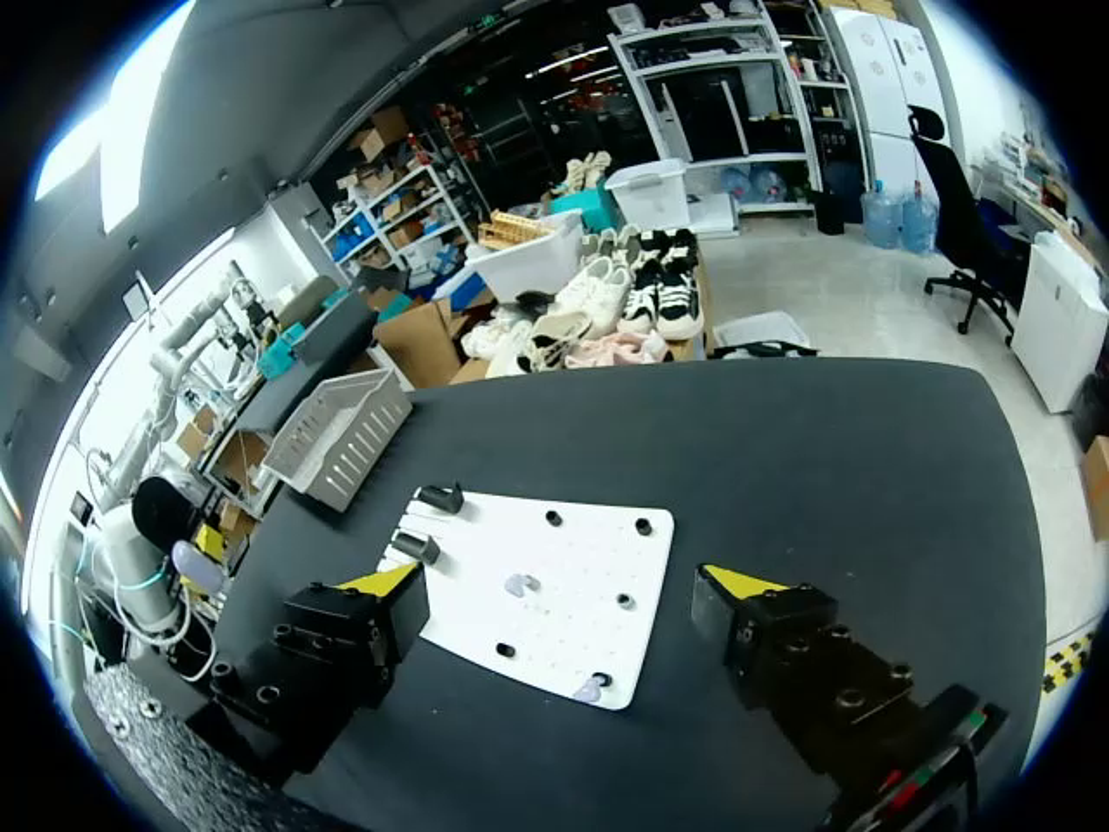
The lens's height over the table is 0.266 metres.
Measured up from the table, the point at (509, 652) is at 0.016 metres.
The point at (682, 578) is 0.000 metres above the table.
